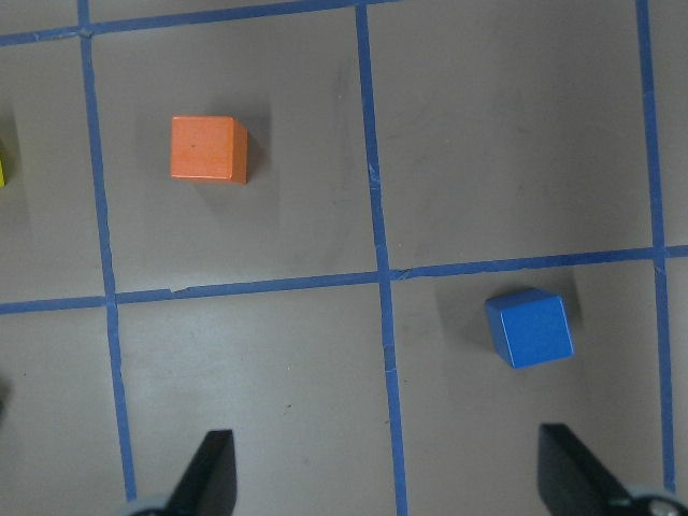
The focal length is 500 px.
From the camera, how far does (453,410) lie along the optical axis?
0.441 metres

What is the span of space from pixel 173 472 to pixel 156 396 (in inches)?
2.84

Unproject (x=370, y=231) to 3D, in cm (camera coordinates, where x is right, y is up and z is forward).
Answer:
(1.8, 2.0, 43.6)

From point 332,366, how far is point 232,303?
105 millimetres

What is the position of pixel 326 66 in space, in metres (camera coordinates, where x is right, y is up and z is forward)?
(-0.021, 0.164, 0.431)

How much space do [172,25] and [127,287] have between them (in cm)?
23.5

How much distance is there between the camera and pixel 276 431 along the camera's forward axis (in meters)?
0.448

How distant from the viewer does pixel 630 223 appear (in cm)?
42.8

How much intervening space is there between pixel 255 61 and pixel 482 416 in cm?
37.0

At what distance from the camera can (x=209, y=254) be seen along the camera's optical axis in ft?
1.451

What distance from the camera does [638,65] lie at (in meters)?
0.421

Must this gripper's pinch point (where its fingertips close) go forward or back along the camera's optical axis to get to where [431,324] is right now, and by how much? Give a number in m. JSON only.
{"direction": "forward", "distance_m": 0.279}

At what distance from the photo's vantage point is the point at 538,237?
432 mm

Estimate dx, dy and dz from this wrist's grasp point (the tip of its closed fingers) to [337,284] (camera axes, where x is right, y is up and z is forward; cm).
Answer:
(-2.3, 3.4, 28.0)

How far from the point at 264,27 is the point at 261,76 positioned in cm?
4.2

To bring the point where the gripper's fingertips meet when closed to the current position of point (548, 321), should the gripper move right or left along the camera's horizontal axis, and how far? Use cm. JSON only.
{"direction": "right", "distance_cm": 14.3}

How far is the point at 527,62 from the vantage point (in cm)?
42.5

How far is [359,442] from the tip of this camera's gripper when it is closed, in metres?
0.306

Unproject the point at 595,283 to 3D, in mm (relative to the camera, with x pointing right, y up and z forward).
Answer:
(213, -25, 432)

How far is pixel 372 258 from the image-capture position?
43.8 cm

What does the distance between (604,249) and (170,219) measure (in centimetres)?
38.2

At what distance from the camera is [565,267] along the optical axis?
1.417 ft
